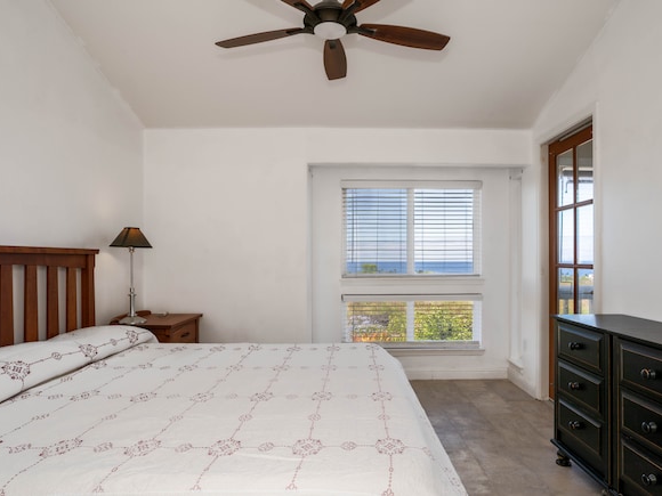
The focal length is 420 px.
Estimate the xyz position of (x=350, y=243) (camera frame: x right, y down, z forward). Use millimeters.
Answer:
(201, -45, 4184)

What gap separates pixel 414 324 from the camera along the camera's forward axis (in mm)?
4156

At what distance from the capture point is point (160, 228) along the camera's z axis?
3.78m

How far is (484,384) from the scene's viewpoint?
3.89 meters

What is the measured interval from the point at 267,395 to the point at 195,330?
84.6 inches

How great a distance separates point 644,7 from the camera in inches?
90.6

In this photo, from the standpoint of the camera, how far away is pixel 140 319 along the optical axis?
3120 millimetres

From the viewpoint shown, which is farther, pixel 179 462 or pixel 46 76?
pixel 46 76

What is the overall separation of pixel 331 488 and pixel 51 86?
9.46ft

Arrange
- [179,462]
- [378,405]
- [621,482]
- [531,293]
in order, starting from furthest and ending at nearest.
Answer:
[531,293]
[621,482]
[378,405]
[179,462]

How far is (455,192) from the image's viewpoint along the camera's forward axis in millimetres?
4168

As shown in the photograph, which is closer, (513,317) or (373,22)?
(373,22)

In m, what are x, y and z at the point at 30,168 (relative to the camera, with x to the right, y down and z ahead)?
(-1.74, -0.46, 2.46)

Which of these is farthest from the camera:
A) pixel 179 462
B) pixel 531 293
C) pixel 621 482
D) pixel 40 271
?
pixel 531 293

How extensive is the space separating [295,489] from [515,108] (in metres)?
3.38

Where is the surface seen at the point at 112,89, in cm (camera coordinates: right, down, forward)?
(-170, -124, 331)

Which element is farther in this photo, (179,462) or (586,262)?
(586,262)

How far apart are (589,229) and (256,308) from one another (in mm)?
2702

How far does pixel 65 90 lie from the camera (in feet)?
9.15

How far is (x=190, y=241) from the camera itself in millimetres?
3769

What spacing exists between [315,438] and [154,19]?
2.78 metres

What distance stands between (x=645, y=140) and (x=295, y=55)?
7.37 ft

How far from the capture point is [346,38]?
289 cm
